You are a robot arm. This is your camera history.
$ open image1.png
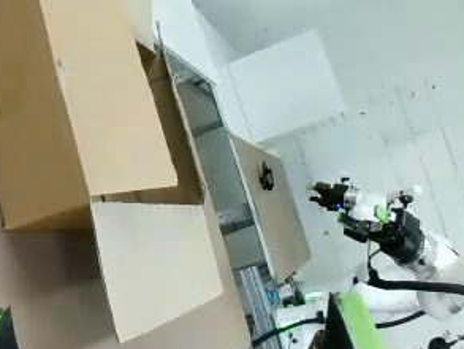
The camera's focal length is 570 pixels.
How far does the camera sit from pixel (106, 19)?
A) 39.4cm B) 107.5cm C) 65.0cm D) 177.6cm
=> C
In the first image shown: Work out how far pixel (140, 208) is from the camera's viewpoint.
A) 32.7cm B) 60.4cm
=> B
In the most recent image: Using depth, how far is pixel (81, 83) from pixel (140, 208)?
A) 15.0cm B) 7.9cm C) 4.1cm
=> A
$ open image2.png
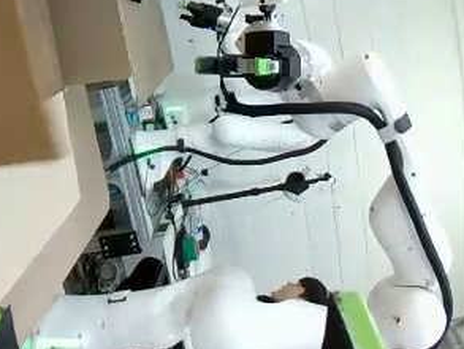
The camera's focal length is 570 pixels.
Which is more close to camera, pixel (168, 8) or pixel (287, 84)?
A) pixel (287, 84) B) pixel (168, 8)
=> A
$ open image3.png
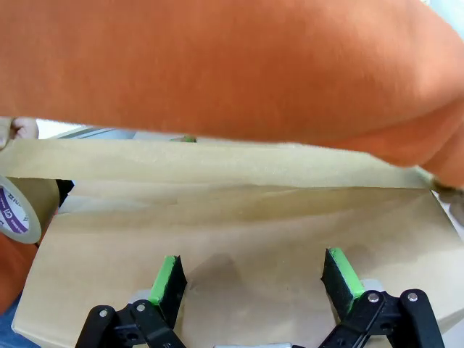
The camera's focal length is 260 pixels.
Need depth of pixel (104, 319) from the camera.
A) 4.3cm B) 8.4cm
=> B
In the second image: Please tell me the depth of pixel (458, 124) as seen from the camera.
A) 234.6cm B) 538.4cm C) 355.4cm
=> C
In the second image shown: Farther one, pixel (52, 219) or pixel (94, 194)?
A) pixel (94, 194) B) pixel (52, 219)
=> A
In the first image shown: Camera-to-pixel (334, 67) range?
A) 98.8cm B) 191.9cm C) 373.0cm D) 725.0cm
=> C
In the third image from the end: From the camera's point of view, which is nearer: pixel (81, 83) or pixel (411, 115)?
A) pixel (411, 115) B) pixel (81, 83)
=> B
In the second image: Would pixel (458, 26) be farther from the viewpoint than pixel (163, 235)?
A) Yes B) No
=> A
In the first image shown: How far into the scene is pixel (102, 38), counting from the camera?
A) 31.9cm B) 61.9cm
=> B
